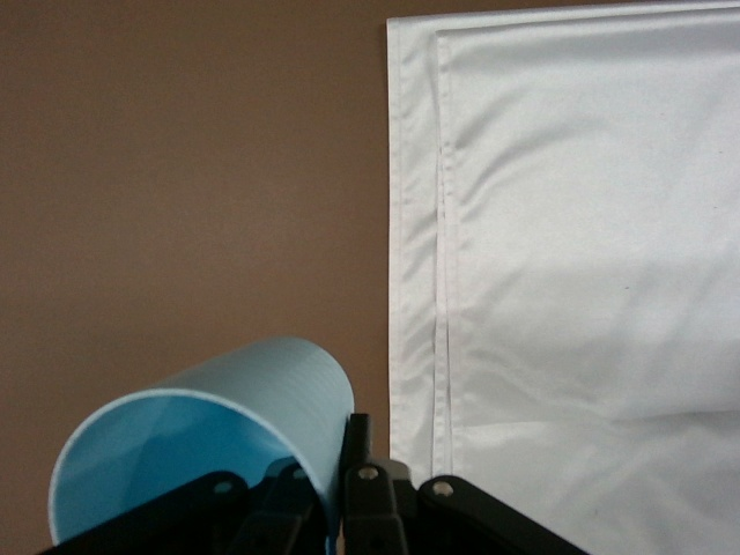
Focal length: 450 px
So how far away from us is the blue cup at pixel column 214, row 439 in this picture?
(A) 351 millimeters (B) 45 millimeters (C) 177 millimeters (D) 89 millimeters
=> C
how far away is the point at column 715, row 495 from the camera in this shot
(A) 290 millimeters (B) 411 millimeters
=> B
Work out how far the point at column 316, row 186 is from the camera's viewpoint.
(A) 251 millimeters (B) 415 millimeters
=> B
Tell me which of the point at column 482, row 512 and the point at column 655, row 310 sits nearer to the lens.
(A) the point at column 482, row 512 (B) the point at column 655, row 310
=> A
Estimate depth: the point at column 5, row 420.
(A) 911 millimeters (B) 449 millimeters
=> B
What is the Euclidean distance between the blue cup at pixel column 214, row 439 and the point at column 316, row 186?
(A) 184 millimeters (B) 282 millimeters
=> B
Range to the point at column 703, row 446?
(A) 648 millimeters (B) 1030 millimeters (C) 408 millimeters
=> C
